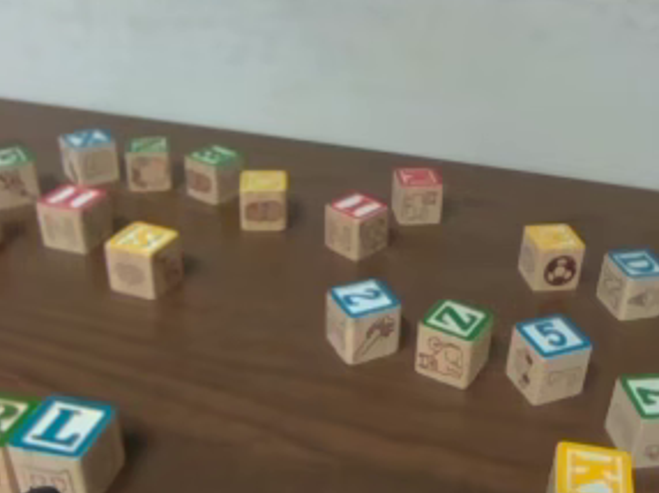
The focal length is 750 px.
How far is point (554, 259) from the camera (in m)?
0.454
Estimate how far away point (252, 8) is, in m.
0.594
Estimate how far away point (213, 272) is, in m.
0.452
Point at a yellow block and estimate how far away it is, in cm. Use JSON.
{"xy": [593, 468], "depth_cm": 29.8}
